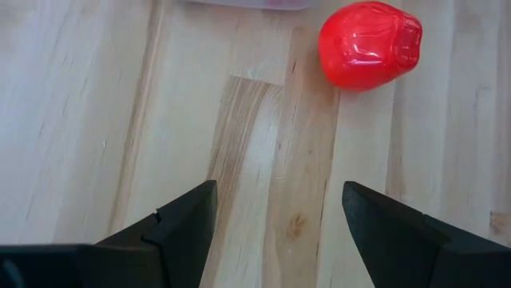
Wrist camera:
how much left or right till im lined up with the red ball-like fruit @ (369, 44)
Use meters.
=> right: 0.055
How far forward must the end effector still travel before its fingertips draw level with the red ball-like fruit @ (369, 44) (meters)? Leave out the unit.
=> 0.066
From the camera's perspective on the wrist, up or down to point at the red ball-like fruit @ (369, 44)?
=> up
